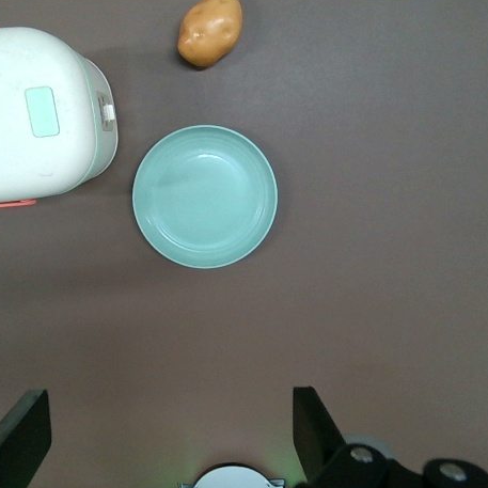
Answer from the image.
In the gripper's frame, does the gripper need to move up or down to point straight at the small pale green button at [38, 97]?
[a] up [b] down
[a] up
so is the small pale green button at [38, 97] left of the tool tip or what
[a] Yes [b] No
[a] Yes
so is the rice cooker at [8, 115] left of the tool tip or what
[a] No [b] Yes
[b] Yes
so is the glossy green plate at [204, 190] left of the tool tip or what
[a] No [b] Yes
[a] No
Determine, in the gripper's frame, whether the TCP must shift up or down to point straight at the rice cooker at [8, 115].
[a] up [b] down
[a] up
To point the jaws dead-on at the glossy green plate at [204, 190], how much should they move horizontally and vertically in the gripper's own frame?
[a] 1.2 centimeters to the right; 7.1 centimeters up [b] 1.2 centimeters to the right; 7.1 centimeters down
[a] 1.2 centimeters to the right; 7.1 centimeters up
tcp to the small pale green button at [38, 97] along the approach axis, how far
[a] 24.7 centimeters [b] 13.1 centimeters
[a] 24.7 centimeters
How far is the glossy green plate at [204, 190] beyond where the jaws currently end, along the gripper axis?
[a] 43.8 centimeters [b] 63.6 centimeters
[a] 43.8 centimeters
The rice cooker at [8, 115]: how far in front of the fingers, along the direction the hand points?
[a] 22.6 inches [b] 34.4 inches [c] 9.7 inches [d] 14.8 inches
[c] 9.7 inches
